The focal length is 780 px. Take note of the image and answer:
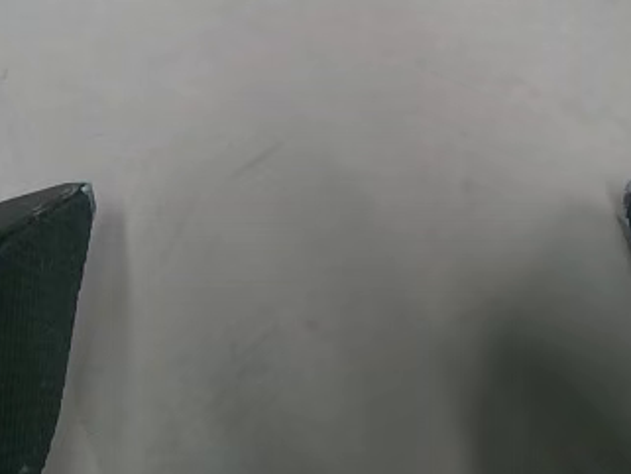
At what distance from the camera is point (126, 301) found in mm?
103

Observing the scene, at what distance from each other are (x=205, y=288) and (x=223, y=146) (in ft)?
0.084

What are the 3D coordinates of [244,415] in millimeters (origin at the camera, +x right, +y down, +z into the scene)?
(-8, 21, 92)

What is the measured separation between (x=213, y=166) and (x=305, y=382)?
3.8 centimetres

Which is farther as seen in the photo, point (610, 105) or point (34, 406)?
point (610, 105)

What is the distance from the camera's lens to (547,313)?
0.321ft

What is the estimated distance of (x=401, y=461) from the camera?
0.290 ft

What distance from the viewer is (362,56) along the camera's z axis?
5.09 inches

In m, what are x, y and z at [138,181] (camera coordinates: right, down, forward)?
(-0.026, -0.008, 0.115)

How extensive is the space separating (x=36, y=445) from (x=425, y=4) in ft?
0.314

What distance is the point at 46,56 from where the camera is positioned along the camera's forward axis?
5.30 inches

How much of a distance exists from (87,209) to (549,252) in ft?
0.204

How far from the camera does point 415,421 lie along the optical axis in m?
0.091

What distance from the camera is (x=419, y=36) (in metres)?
0.131

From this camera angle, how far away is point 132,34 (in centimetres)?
13.7

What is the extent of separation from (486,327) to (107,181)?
59mm

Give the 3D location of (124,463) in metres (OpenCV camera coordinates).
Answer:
(-0.022, 0.025, 0.089)

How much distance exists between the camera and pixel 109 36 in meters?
0.137

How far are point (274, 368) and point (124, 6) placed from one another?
0.082m
